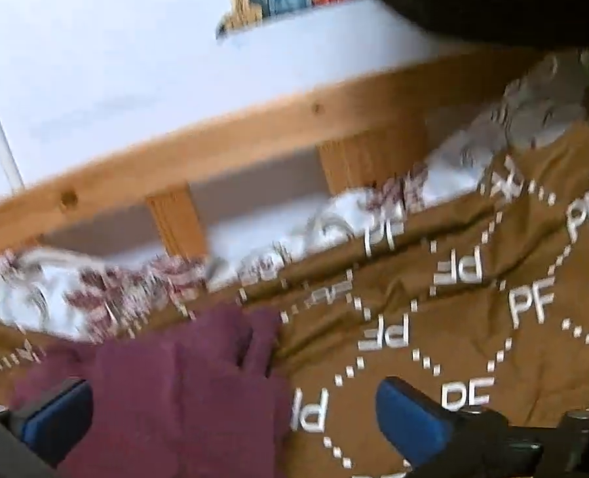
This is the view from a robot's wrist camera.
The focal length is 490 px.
Quick check: how far is the spot at 114,224 from the spot at 383,341, in millimetres? Roughly is fine. Say it as you would aloud. three hundred fifty-three millimetres
What's the depth to the spot at 489,329, in millimetres? Roughly is fine. Say it as you would aloud. two hundred ninety-five millimetres
The spot at 381,248 is how far from the spot at 200,139, in millimetres? Roughly is fine. Say it as you would aloud. two hundred forty-six millimetres
Of the spot at 335,230 and the spot at 381,248, which has the smaller depth? the spot at 381,248
which one is more distant the spot at 513,246 or the spot at 200,139 the spot at 200,139
What's the range from the camera to the spot at 383,341, in millimetres? Roughly is fine. Say it as you would aloud. three hundred sixteen millimetres
